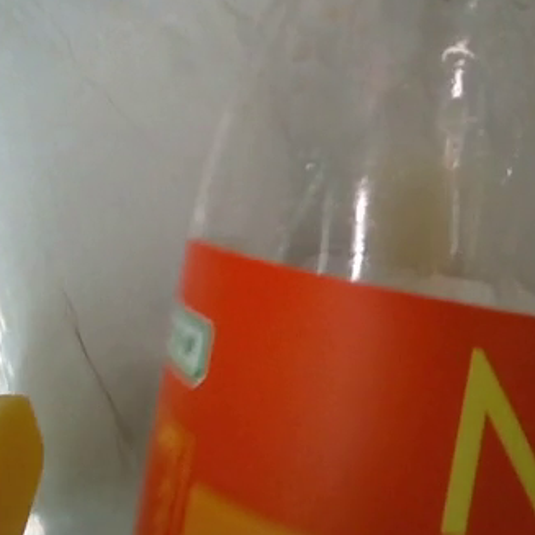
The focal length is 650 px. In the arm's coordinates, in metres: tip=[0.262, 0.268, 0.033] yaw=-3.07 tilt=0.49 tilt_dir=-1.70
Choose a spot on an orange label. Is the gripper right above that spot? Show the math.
Orange label: pixel (350, 427)
Going straight down, the gripper lands at: (318, 426)
Error right in the image ≈ 0.000 m
Error up in the image ≈ 0.012 m
Image right, in the arm's axes = (cos(yaw), sin(yaw)) = (cos(-3.07), sin(-3.07)) = (-0.997, -0.072)
Image up, in the arm's axes = (-sin(yaw), cos(yaw)) = (0.072, -0.997)
Move = error right × image right + error up × image up = 0.000 × (-0.997, -0.072) + 0.012 × (0.072, -0.997) = (0.001, -0.012) m
Goal = tip + move = (0.262, 0.268) + (0.001, -0.012) = (0.263, 0.256) m
Distance to move = √(0.001² + (-0.012)²) = 0.012 m
Lined up (within 0.02 m)? 0.012 < 0.02, so yes
